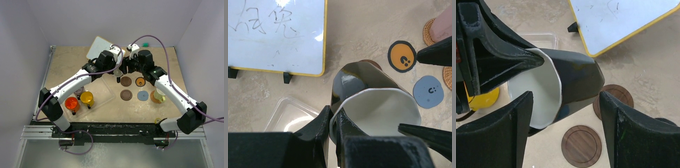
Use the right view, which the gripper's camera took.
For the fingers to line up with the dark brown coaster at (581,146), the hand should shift 34 mm right.
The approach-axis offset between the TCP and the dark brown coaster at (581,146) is 32 mm.
